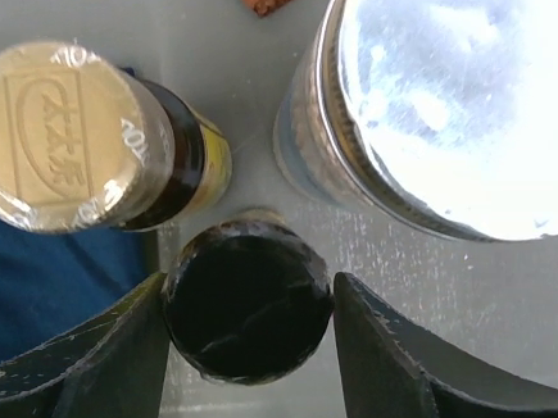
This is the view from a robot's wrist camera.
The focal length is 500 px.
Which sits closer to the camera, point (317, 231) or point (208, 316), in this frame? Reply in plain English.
Point (208, 316) is the nearer one.
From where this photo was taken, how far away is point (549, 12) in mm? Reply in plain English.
Its depth is about 77 millimetres.
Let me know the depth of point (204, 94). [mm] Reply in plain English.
About 221 millimetres.
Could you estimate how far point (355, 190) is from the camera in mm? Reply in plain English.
About 94 millimetres from the camera.
